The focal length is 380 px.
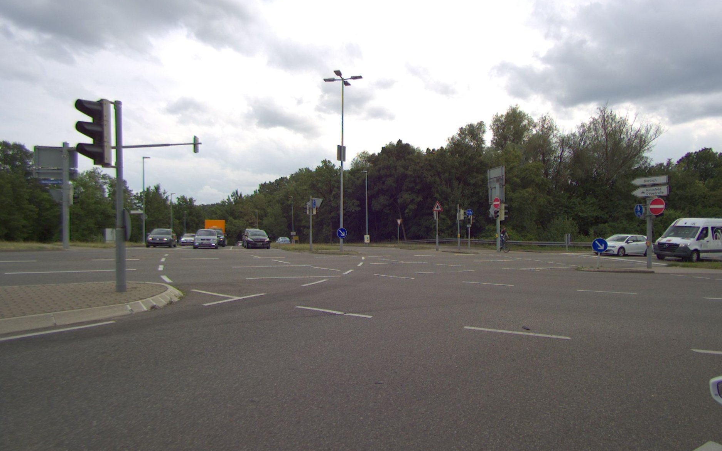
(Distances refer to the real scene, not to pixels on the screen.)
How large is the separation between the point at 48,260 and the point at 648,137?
64.9 metres

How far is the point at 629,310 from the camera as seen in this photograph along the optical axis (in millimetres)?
7167

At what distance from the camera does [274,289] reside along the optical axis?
8.18 metres

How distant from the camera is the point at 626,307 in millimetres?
7427

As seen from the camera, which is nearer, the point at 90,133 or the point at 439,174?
the point at 90,133

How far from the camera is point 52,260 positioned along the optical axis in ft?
41.0

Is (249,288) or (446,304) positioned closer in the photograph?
(446,304)

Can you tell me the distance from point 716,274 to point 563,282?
7824 mm

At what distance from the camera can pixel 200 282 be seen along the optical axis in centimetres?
904

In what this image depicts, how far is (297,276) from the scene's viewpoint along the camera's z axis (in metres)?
10.7

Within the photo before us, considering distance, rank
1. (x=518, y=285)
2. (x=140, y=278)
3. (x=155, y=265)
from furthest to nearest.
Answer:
(x=155, y=265)
(x=518, y=285)
(x=140, y=278)

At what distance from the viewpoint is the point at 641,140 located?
50367 millimetres

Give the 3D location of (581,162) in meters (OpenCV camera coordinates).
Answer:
(29.58, -8.14, 50.96)

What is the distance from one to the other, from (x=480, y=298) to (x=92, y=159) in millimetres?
7880

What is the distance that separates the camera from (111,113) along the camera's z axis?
6.96 m

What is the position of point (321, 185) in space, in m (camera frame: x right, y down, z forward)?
(-5.09, -5.03, 49.63)

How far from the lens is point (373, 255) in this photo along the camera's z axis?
19.3m

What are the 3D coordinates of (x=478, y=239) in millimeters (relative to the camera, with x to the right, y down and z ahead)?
(12199, 1465, 39603)

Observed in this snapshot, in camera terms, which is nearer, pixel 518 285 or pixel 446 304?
pixel 446 304

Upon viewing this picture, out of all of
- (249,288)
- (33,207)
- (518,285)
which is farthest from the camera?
(33,207)

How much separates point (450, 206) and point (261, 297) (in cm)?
3777

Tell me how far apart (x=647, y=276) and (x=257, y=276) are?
13.0 metres

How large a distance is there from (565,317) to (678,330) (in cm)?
151
